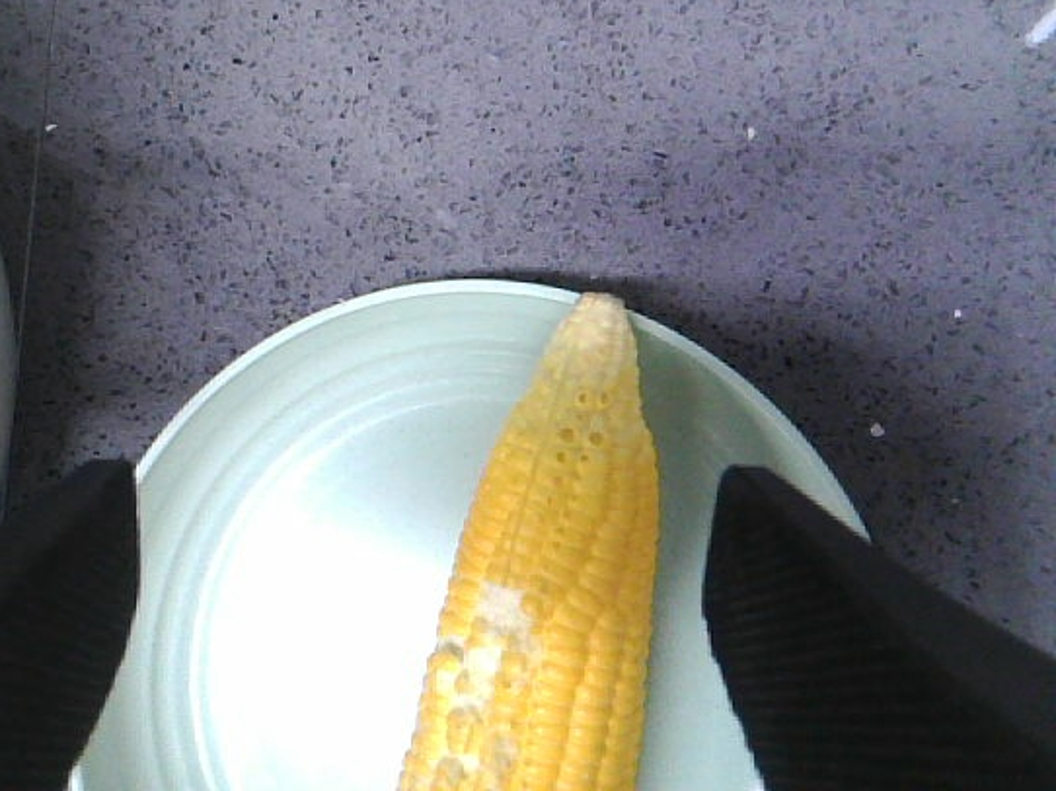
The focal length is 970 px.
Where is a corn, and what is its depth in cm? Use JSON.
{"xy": [534, 682], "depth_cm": 18.4}
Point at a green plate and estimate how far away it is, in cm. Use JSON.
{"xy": [308, 488], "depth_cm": 24.5}
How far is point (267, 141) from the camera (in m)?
0.269
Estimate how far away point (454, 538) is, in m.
0.241
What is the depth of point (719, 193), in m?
0.251
